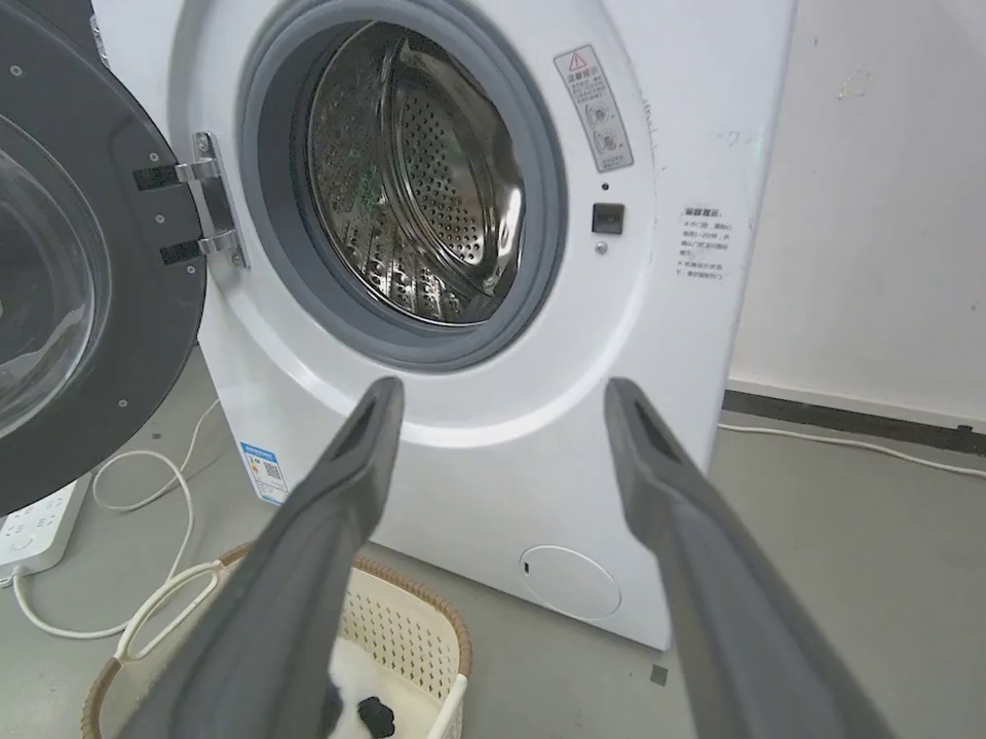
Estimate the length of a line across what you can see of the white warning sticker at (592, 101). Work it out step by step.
Real size: about 8.1 cm
Endpoints: (572, 50), (620, 168)
Apparent size = sqrt((620 - 572)^2 + (168 - 50)^2) = 127 px
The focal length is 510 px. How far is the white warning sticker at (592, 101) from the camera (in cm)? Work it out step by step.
Distance = focal length * real size / apparent size = 510 * 8.1 / 127 = 32.5 cm
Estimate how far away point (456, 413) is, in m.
0.520
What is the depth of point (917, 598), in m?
0.596
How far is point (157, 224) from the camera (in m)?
0.483
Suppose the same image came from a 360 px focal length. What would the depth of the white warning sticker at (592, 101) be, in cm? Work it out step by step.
Distance = focal length * real size / apparent size = 360 * 8.1 / 127 = 23.0 cm
